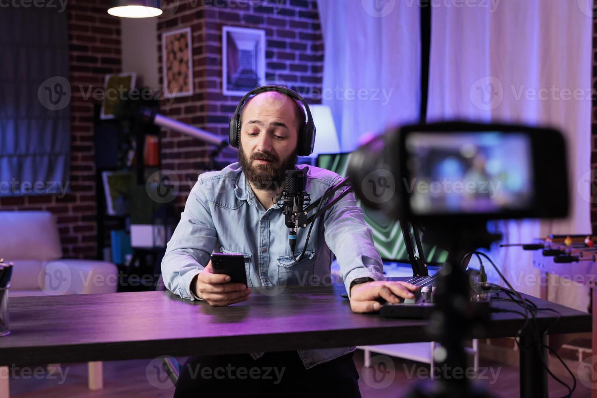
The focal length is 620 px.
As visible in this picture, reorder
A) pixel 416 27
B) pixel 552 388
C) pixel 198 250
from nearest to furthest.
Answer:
pixel 198 250 < pixel 552 388 < pixel 416 27

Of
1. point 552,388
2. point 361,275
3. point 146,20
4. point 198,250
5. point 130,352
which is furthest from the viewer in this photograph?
point 146,20

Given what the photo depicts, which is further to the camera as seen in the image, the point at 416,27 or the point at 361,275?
the point at 416,27

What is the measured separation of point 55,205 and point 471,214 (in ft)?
15.5

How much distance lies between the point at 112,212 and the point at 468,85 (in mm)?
2882

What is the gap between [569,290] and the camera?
115 inches

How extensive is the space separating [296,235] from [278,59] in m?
2.83

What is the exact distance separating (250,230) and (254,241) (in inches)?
1.3

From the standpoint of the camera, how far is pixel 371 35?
4.03 metres

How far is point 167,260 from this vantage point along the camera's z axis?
65.2 inches

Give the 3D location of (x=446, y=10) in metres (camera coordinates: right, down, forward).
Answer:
(0.85, -1.08, 3.52)

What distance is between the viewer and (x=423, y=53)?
369 centimetres

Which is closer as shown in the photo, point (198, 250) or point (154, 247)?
point (198, 250)

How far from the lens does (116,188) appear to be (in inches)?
190

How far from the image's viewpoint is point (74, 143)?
16.3ft

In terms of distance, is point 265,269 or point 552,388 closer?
point 265,269

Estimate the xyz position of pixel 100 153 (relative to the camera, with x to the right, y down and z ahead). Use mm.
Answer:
(-1592, -364, 4949)

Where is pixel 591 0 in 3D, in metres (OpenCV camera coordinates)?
(1.35, -0.91, 2.83)

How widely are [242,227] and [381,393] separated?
1611 mm

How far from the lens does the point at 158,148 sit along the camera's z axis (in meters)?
4.52

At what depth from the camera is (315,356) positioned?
157cm

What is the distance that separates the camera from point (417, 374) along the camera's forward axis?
331 centimetres

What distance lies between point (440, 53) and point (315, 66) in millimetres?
1162
